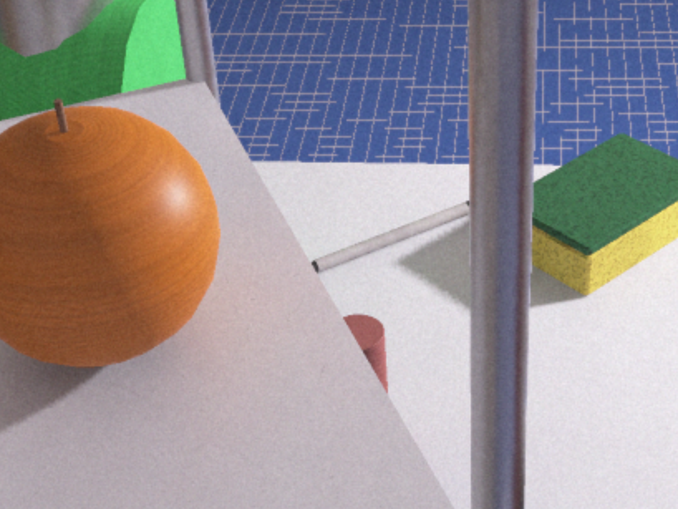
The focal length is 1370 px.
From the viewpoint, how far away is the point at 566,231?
792 mm

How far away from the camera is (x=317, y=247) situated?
0.855m

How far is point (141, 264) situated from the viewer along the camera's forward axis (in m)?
0.393

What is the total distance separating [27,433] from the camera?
41.2cm

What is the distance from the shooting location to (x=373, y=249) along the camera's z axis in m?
0.844

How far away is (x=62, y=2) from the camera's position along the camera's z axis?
69.9 centimetres

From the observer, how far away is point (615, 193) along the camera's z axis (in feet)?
2.689
